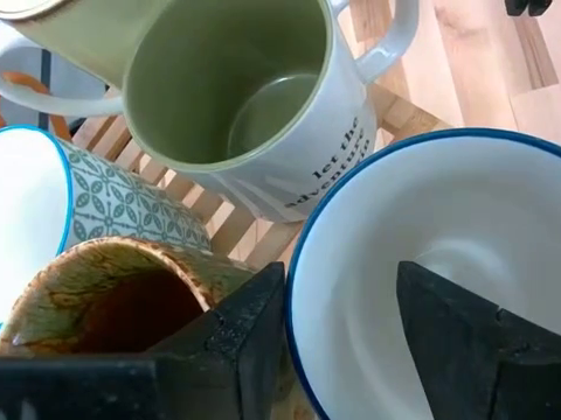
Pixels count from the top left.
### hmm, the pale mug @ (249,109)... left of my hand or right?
left

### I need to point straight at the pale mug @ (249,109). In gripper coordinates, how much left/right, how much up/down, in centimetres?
left: 4.4; up: 3.8

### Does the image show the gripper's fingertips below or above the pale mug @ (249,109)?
below

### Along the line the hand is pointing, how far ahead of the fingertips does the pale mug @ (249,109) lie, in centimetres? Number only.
13.4

